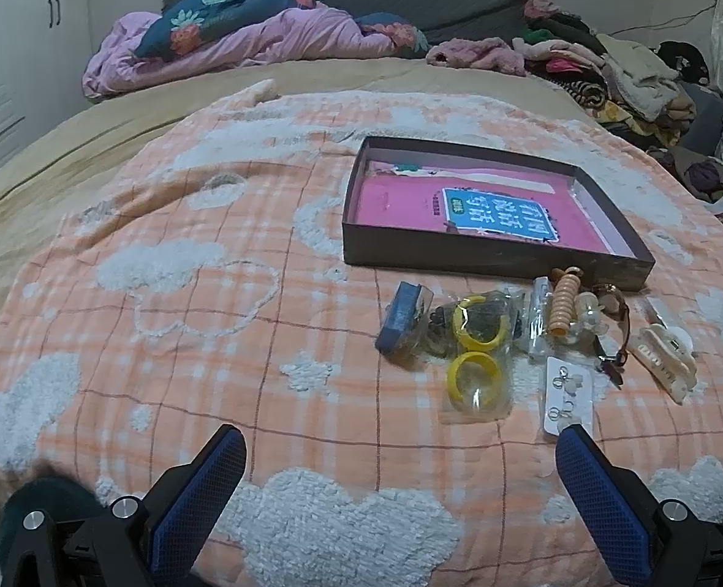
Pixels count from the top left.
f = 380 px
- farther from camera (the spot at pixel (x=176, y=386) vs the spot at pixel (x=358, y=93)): the spot at pixel (x=358, y=93)
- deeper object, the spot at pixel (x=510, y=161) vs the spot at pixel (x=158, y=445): the spot at pixel (x=510, y=161)
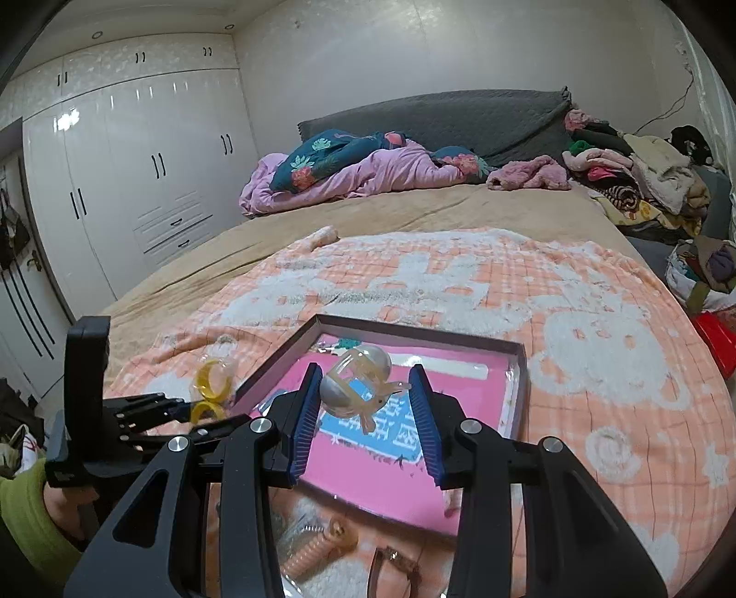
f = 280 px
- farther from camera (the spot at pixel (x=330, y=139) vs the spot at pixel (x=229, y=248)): the spot at pixel (x=330, y=139)
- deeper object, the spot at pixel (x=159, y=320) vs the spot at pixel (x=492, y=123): the spot at pixel (x=492, y=123)
